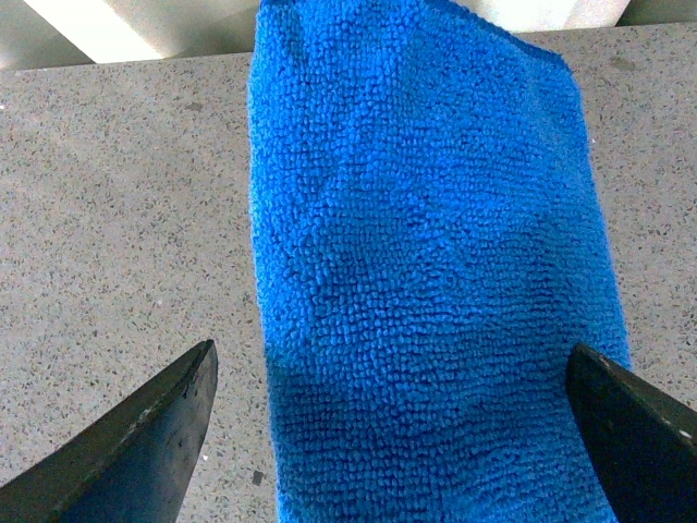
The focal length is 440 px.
the bright royal-blue microfibre towel at (431, 258) vert. offset from the gripper's centerline, wrist cam:
up: 23 millimetres
the bright royal-blue microfibre towel at (431, 258) axial distance ahead of gripper:
7 millimetres
lateral correction for the bright royal-blue microfibre towel at (431, 258):
right: 10 millimetres
